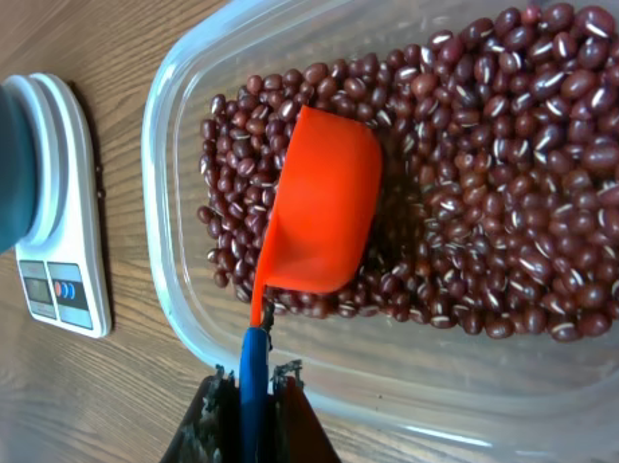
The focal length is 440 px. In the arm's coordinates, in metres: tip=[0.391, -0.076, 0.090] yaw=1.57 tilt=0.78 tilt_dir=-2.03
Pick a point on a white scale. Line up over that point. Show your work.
White scale: pixel (58, 252)
Going straight down, the gripper lands at: (409, 324)
Gap right in the image ~ -0.305 m
Gap up in the image ~ -0.006 m (as if seen from straight overhead; perspective puts the point's pixel above the landing spot)
Image right, in the arm's axes = (cos(yaw), sin(yaw)) = (cos(1.57), sin(1.57)) = (0.001, 1.000)
Image up, in the arm's axes = (-sin(yaw), cos(yaw)) = (-1.000, 0.001)
Move = gap right * image right + gap up * image up = -0.305 * (0.001, 1.000) + (-0.006) * (-1.000, 0.001) = (0.006, -0.305) m
Goal = tip + move = (0.391, -0.076) + (0.006, -0.305) = (0.397, -0.381) m
Distance to move = sqrt(0.006**2 + (-0.305)**2) = 0.305 m
Lined up to begin with (within 0.02 m)? 0.305 >= 0.02, so no
